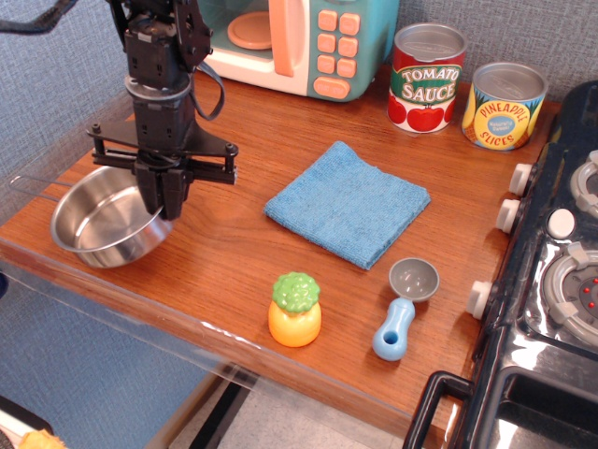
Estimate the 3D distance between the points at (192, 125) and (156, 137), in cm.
3.6
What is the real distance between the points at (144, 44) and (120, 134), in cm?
7.8
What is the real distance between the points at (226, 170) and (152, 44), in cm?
10.2
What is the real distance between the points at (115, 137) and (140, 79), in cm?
5.5
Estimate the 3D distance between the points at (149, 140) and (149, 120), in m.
0.017
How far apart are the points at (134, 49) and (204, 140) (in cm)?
8.0
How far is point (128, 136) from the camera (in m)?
0.387
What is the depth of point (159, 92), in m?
0.348
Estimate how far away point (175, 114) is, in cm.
36.1
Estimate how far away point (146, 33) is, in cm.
32.9
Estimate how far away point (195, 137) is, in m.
0.393
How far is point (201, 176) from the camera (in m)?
0.402
